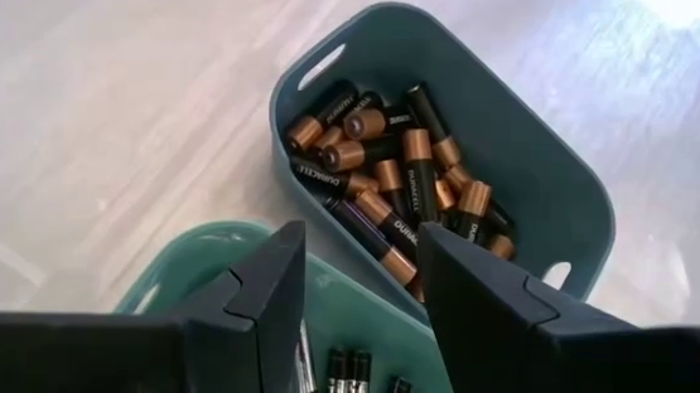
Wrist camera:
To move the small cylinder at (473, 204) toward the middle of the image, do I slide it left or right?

left

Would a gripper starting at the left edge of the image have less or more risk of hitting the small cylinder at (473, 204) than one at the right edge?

less

